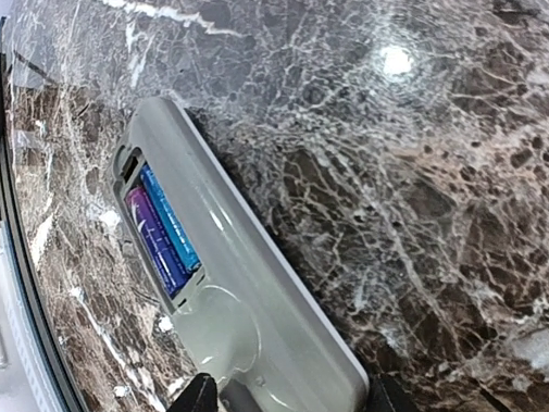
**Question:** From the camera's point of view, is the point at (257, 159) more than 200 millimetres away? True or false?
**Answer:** False

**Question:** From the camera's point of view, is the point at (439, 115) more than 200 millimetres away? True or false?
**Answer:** False

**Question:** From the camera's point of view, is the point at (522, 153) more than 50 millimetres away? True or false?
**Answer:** True

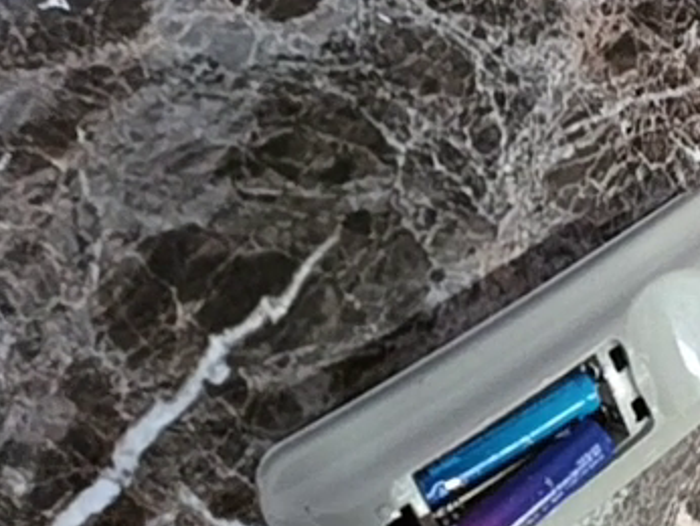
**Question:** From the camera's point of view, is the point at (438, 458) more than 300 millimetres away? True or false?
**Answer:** False

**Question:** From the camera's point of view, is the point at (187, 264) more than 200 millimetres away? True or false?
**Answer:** False

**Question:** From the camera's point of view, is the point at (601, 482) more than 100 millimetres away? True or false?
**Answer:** True

